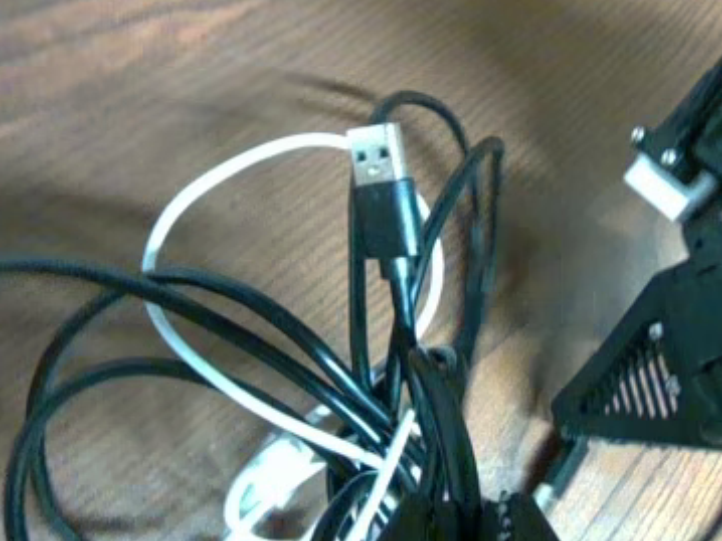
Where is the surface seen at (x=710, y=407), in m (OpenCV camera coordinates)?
(0.105, 0.041, 0.181)

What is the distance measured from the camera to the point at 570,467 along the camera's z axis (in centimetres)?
27.1

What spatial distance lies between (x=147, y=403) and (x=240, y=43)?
14.7 centimetres

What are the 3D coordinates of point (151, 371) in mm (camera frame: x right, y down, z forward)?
(-69, 34, 233)

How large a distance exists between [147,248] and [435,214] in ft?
0.362

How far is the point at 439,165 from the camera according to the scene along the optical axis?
0.295m

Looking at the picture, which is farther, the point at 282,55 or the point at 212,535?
the point at 282,55

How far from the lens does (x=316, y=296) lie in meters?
0.261

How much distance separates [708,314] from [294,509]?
157 mm

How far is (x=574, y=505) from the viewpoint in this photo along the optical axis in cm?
27.0

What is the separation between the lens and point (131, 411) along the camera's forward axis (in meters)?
0.230

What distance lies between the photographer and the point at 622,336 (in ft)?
0.742

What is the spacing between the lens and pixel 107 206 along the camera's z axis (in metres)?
0.247

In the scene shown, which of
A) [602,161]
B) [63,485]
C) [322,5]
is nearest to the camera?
[63,485]

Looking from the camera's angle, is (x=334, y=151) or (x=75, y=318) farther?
(x=334, y=151)

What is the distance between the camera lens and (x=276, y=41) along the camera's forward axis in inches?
11.24

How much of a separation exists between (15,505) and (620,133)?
30.8 cm

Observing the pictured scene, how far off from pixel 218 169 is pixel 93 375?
0.086m

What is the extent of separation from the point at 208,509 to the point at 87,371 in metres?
0.061

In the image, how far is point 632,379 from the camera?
0.715 ft

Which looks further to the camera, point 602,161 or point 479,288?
point 602,161

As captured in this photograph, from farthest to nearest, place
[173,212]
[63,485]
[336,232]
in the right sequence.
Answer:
1. [336,232]
2. [173,212]
3. [63,485]

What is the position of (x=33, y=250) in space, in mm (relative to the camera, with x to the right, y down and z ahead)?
(-106, -6, 235)
